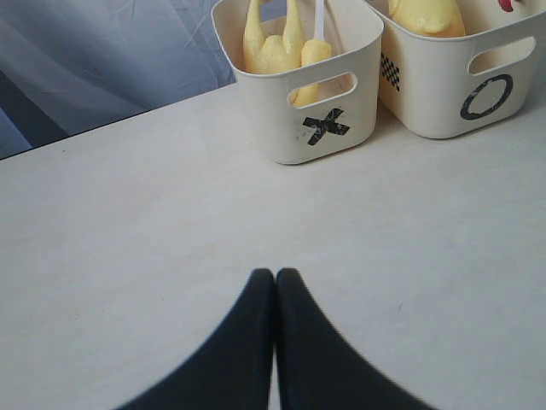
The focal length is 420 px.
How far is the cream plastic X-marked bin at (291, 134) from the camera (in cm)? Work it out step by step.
Actual size ≈ 16.3 cm
Edges: (238, 82), (378, 82)
Size in the image = 378 - 238 = 140 px
Distance = focal length * actual size / size in the image = 420 * 16.3 / 140 = 48.9 cm
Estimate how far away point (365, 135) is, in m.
0.539
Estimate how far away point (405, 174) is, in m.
0.501
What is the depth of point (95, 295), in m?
0.463
